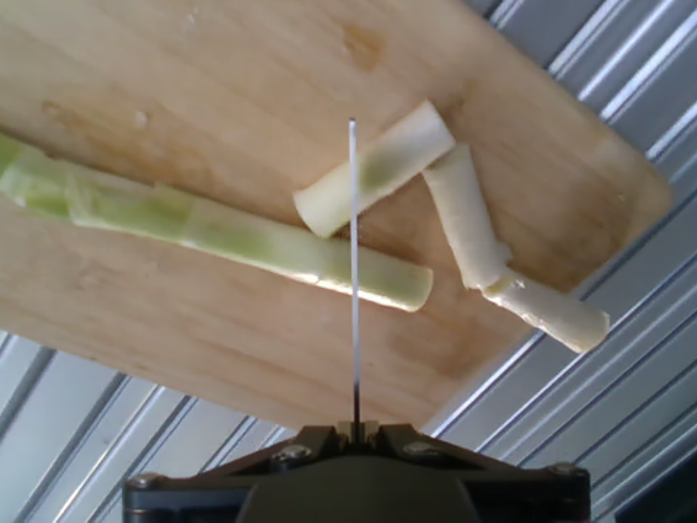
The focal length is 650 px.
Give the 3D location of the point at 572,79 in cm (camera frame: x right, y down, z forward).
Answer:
(10.0, -8.2, 29.1)

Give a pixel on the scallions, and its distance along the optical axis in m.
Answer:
[215,238], 0.278 m

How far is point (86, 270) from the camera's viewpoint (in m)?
0.294

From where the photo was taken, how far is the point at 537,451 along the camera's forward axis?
462mm

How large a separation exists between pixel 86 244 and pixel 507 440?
30.3 cm

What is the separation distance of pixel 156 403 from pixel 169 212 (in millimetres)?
139

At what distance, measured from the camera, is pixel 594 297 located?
0.380 metres

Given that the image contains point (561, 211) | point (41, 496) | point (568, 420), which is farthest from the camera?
point (568, 420)

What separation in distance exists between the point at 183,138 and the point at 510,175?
0.145 m

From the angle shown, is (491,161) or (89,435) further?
(89,435)

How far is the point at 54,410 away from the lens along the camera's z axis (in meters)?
0.352

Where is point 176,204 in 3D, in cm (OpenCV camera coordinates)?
(-7.0, -2.3, 27.0)

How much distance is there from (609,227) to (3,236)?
0.279 metres

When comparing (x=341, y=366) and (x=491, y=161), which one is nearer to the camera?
(x=491, y=161)

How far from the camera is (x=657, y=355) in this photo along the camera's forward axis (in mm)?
423

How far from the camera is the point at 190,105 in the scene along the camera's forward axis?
25.6 centimetres

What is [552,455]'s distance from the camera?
18.48 inches

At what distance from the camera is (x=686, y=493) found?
49.6 centimetres
